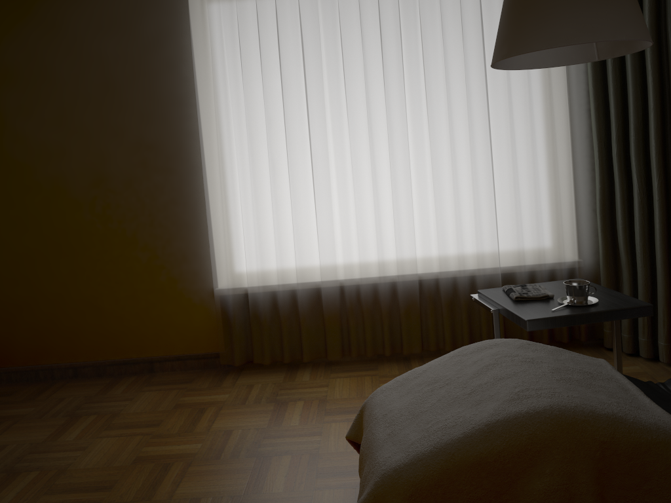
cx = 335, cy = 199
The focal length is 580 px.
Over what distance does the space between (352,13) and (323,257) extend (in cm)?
136

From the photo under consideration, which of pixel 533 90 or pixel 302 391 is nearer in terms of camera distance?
pixel 302 391

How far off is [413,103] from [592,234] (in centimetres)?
123

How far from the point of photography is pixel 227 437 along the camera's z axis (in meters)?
2.53

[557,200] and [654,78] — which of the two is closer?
[654,78]

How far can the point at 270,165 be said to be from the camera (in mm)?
3210

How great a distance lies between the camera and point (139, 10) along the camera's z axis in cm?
329

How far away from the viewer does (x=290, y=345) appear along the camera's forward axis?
330 centimetres

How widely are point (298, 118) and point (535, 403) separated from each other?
2129 mm

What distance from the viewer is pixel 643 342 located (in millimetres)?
2950

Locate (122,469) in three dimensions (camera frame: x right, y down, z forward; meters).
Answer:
(-0.86, 1.09, 2.33)

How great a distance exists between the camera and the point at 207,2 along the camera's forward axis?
125 inches

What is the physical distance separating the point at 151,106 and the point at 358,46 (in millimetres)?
1237

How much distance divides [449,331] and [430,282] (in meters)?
0.29

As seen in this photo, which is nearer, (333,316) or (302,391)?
(302,391)

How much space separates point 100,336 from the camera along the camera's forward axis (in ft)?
11.3

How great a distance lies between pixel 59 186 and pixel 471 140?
7.82ft

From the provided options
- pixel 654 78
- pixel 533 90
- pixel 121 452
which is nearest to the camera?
pixel 121 452

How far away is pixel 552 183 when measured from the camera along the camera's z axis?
3.18 m

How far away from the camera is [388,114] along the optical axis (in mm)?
3166

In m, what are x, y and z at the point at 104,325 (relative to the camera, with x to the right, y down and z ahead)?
(-1.37, 0.75, 3.44)

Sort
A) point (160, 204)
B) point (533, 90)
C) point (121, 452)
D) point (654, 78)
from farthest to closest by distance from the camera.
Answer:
point (160, 204) > point (533, 90) > point (654, 78) > point (121, 452)

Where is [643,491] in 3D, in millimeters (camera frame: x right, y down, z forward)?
(741, 703, 1391)
